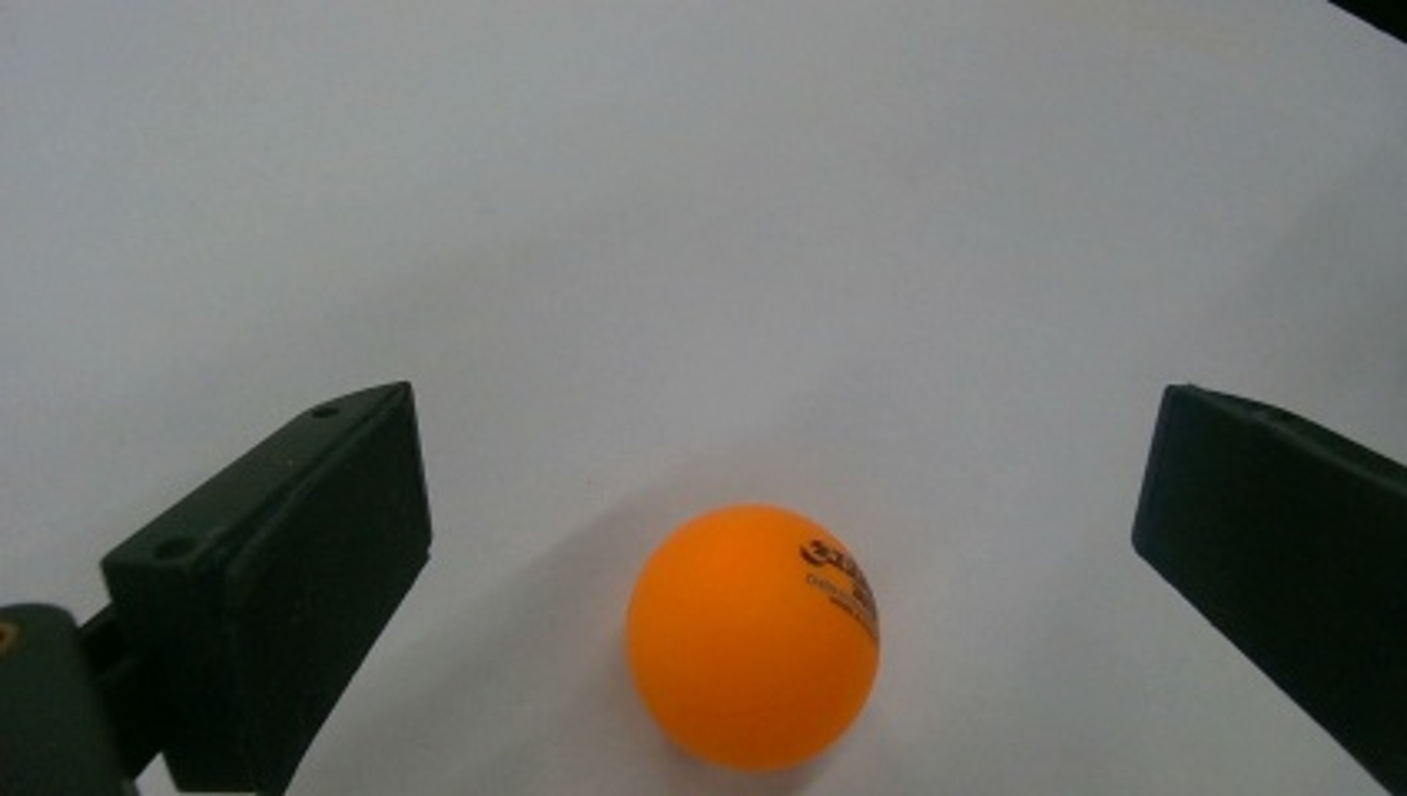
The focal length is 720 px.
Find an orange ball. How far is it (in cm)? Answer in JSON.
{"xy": [754, 641], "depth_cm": 10.2}
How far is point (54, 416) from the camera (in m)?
0.14
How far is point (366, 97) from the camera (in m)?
0.20
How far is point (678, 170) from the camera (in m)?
0.20
